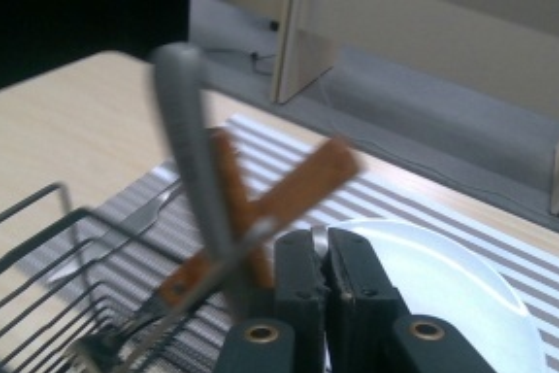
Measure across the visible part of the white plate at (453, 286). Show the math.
Real size ~ 17.5 cm
Edge pixels: (362, 220), (543, 360)
Size in the image = sqrt((543 - 362)**2 + (360 - 220)**2) = 229 px
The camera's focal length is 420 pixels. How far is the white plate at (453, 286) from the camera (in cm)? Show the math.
Distance from the camera = focal length * real size / size in the image = 420 * 17.5 / 229 = 32.1 cm
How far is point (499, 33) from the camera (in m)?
1.31
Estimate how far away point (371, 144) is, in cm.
175.1
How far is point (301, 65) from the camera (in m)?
1.84
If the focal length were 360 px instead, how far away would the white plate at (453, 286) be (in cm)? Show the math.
Distance from the camera = focal length * real size / size in the image = 360 * 17.5 / 229 = 27.5 cm
